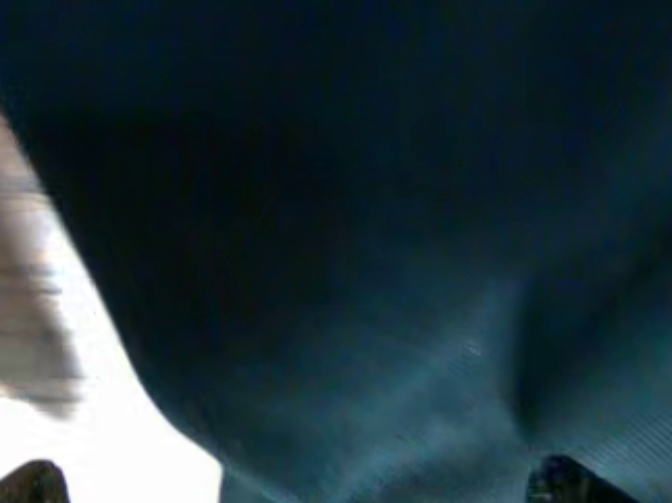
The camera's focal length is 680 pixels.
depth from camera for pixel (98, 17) 2.7 in
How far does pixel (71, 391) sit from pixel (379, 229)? 2.1 in
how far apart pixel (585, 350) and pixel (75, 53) 3.1 in
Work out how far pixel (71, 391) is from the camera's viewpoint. 3.9 in
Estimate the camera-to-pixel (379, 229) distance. 3.4 in
